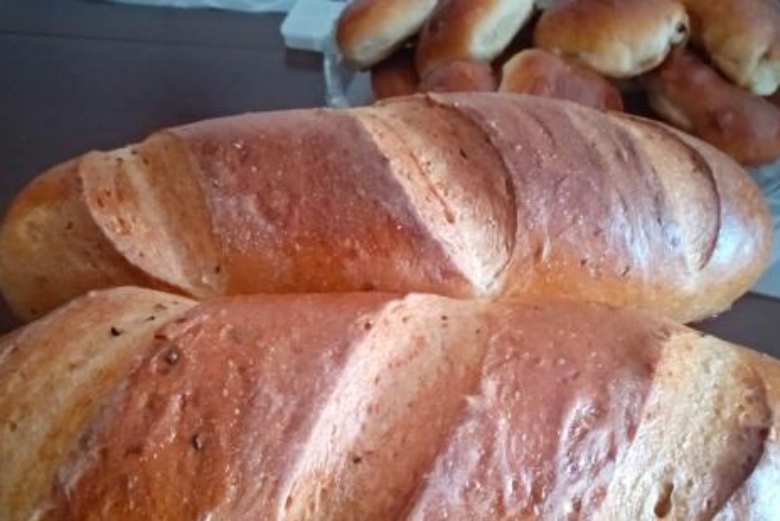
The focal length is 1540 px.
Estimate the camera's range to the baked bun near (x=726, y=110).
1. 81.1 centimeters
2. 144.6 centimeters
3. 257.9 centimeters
1. 81.1 centimeters
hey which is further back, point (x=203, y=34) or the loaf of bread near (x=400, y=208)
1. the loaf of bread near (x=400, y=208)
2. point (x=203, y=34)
2. point (x=203, y=34)
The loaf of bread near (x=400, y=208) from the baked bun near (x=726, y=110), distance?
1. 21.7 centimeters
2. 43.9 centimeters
1. 21.7 centimeters
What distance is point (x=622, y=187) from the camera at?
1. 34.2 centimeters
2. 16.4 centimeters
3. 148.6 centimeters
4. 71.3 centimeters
4. 71.3 centimeters
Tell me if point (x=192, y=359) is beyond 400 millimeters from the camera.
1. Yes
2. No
1. Yes
